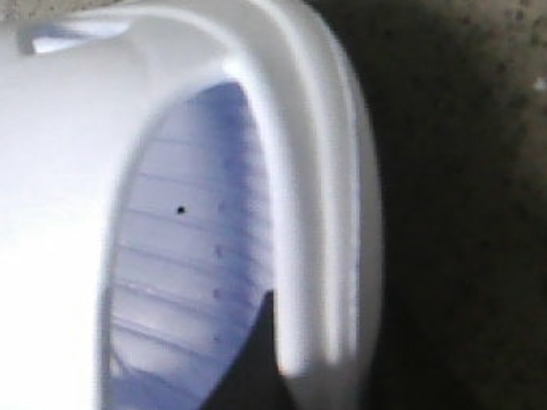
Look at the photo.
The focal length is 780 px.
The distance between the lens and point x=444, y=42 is 13.2 cm.
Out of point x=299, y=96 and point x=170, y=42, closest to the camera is point x=299, y=96.
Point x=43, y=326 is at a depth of 12.6 cm.
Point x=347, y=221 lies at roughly 9.5 cm from the camera.
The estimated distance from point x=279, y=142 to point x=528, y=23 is 5.0 cm.
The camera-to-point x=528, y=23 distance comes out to 12.0 cm.
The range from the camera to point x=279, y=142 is 9.8 cm.
